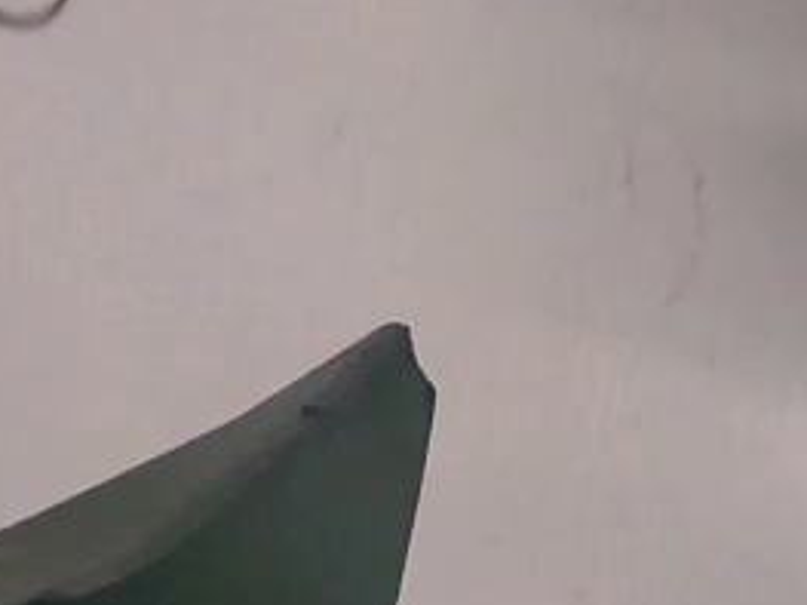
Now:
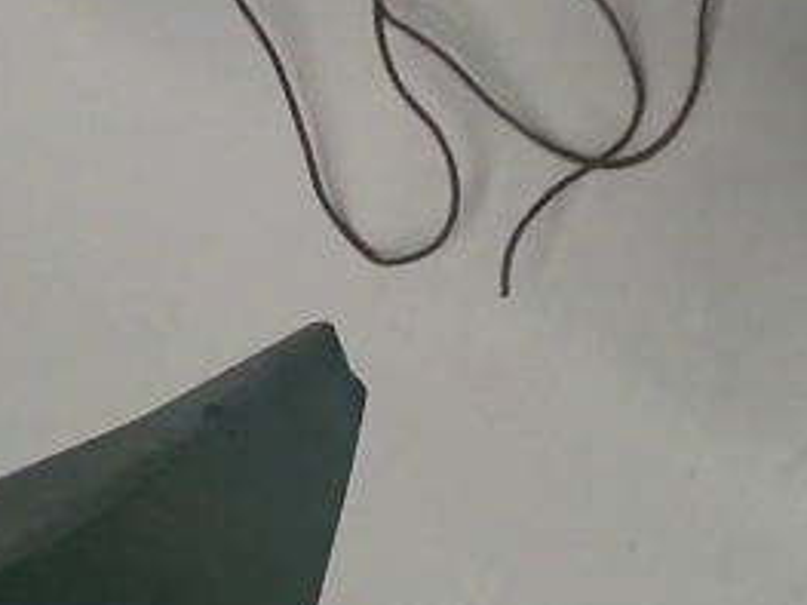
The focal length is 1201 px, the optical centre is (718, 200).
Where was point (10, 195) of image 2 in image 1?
out of view
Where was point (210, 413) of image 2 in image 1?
on the gripper
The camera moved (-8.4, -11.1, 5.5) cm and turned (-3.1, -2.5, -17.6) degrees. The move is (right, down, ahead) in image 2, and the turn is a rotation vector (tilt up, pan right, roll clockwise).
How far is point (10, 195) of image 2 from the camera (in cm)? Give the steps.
Match in image 1: out of view, so can't triangulate
Depth by eye ~ 31.5 cm
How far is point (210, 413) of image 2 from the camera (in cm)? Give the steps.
Match in image 1: it moves with the camera, so can't triangulate
Depth by eye ~ 11.1 cm
